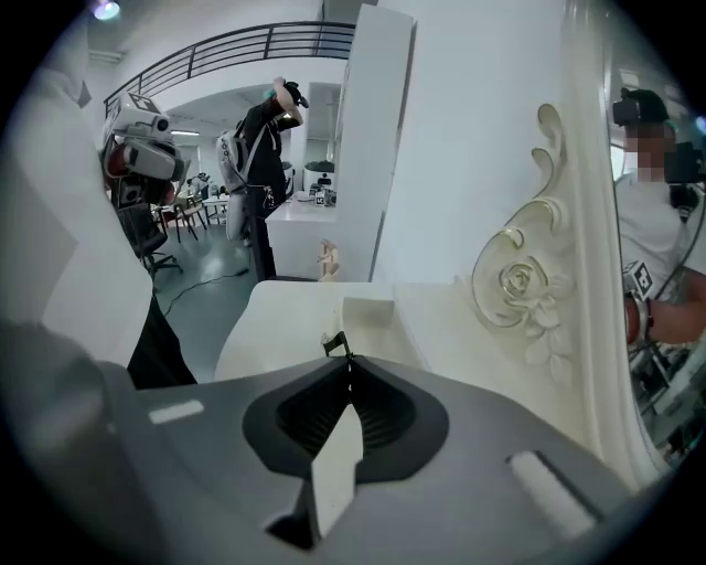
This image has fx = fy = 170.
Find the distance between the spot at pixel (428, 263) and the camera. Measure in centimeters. Looks like 49.9 cm.
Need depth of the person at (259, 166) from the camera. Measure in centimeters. 94.1 cm from the camera.
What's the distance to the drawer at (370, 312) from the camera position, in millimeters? Its depth is about 321 mm.
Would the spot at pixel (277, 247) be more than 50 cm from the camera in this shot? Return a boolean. true
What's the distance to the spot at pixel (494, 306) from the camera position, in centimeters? It's 20.8 cm away.
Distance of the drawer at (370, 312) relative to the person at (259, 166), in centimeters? Looks like 125.2 cm.
